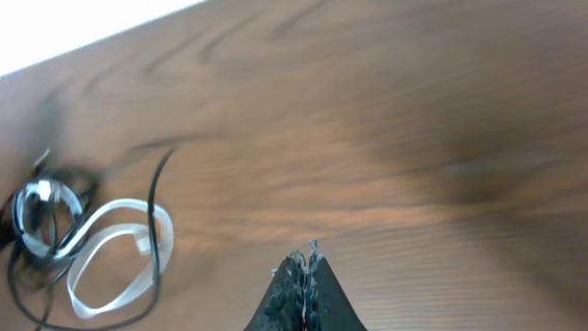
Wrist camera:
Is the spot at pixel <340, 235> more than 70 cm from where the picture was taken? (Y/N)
N
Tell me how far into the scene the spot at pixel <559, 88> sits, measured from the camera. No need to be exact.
28 cm
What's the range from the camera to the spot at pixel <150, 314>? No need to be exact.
34 cm
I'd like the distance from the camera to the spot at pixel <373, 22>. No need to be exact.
37 cm
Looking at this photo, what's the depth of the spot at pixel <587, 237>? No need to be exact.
24 cm
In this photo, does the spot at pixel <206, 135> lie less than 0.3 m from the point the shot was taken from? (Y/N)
N
